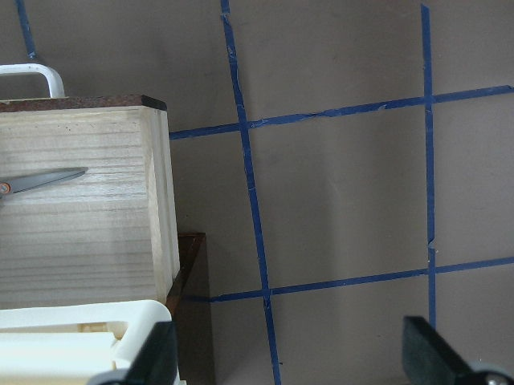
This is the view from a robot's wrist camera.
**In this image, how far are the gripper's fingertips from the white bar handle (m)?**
Estimated at 0.292 metres.

